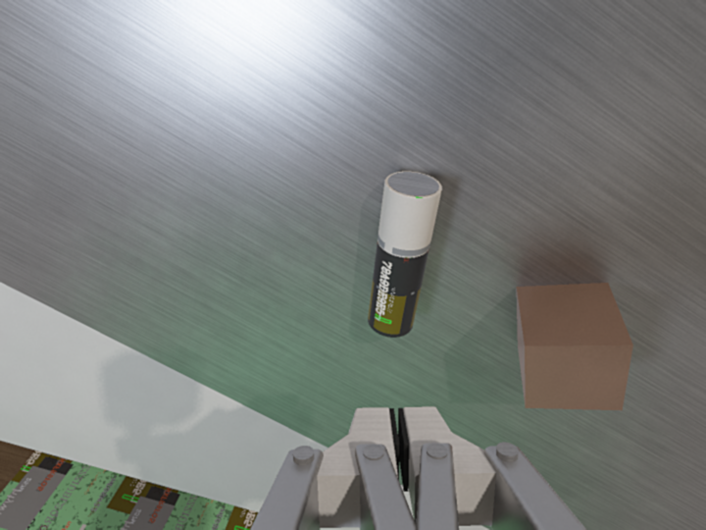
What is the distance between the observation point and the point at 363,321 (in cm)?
22.7

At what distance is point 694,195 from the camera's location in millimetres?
160

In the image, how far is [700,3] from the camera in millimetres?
129

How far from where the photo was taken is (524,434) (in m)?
0.253

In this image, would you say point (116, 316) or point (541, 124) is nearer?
point (541, 124)

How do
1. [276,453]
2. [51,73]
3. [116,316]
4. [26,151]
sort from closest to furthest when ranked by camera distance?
[51,73], [26,151], [116,316], [276,453]

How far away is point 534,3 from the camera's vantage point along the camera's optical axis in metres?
0.137

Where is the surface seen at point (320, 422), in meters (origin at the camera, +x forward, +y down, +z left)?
(0.285, 0.098, 0.021)

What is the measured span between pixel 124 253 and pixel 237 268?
0.062m

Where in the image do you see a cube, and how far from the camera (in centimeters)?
(572, 346), 16.5 centimeters

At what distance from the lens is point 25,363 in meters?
0.315

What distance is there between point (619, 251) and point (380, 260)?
0.093 meters

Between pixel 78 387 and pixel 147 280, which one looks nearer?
pixel 147 280

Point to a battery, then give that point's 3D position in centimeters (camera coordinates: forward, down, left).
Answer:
(402, 250), at (17.3, -0.5, -1.9)

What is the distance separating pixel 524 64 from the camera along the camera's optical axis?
14.7 cm

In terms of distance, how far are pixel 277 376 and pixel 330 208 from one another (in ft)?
0.395

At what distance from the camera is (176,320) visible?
10.04 inches

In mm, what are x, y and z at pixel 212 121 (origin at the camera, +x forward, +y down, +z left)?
(180, -57, 56)

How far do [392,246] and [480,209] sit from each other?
3.9 centimetres
